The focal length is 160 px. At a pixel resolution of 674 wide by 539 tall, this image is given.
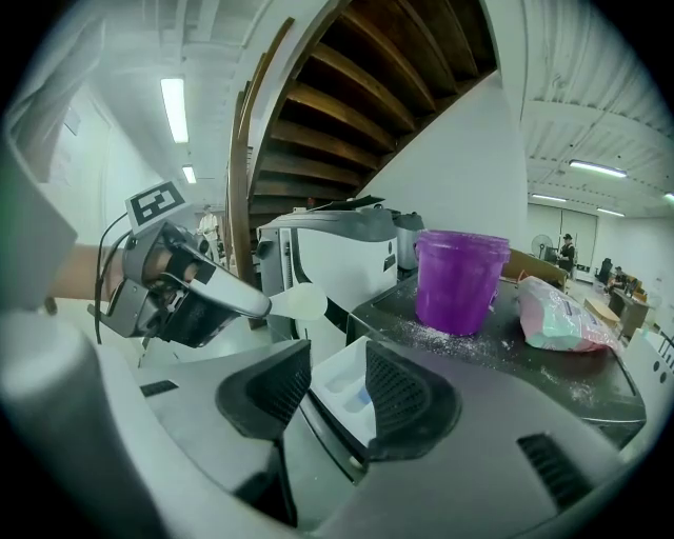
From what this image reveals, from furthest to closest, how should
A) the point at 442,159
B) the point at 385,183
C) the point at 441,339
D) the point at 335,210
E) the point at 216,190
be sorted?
the point at 216,190
the point at 385,183
the point at 442,159
the point at 335,210
the point at 441,339

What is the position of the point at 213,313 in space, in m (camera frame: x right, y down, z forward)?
(-0.121, 0.048, 0.128)

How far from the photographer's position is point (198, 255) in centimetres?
11.7

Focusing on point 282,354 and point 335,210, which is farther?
point 335,210

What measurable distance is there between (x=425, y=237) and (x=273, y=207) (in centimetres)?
164.9

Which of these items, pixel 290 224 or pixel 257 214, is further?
pixel 257 214

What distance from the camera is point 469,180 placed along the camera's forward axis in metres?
1.025

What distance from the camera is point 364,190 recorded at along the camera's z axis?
5.898ft

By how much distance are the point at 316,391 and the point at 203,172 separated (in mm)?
4727

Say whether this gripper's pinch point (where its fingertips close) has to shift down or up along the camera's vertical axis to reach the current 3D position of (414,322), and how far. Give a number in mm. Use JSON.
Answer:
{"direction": "down", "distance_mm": 57}

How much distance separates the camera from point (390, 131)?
123.6 centimetres

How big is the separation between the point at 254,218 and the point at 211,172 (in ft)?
10.796

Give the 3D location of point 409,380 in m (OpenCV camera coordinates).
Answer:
(0.034, 0.056, 0.063)

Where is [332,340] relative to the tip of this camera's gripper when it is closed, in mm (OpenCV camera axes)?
(-17, 249, 481)

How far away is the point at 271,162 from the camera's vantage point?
1.065m

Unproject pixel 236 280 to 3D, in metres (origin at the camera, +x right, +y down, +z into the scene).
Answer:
(-0.095, 0.016, 0.133)

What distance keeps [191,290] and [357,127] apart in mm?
1425

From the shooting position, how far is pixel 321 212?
0.602 metres

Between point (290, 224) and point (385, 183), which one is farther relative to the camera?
point (385, 183)

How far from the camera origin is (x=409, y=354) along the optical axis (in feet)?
0.261

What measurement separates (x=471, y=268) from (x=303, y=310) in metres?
0.232

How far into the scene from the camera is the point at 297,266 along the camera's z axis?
615 millimetres

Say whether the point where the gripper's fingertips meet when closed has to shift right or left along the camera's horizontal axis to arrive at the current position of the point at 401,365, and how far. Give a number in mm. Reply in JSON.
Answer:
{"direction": "right", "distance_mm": 39}

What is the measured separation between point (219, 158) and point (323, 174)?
270.9 centimetres

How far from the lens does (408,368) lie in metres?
0.067

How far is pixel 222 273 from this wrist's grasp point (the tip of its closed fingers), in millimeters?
109

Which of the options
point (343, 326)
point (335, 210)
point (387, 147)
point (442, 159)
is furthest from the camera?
point (387, 147)
